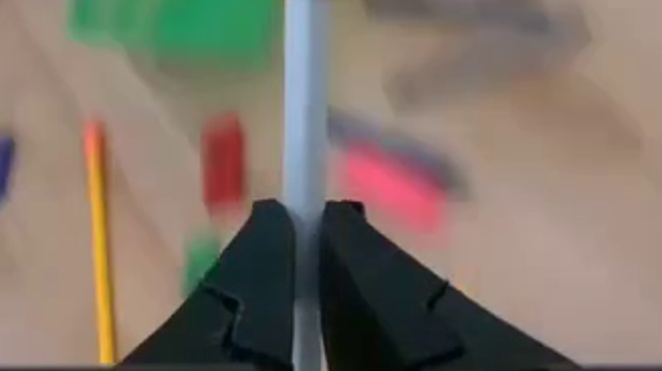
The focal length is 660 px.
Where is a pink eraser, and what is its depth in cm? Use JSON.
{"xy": [384, 184], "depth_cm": 29.0}
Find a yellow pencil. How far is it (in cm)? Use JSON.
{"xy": [93, 136], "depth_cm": 40.6}
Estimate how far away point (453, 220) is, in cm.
27.0
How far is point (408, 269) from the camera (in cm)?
8.0
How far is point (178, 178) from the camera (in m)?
0.36
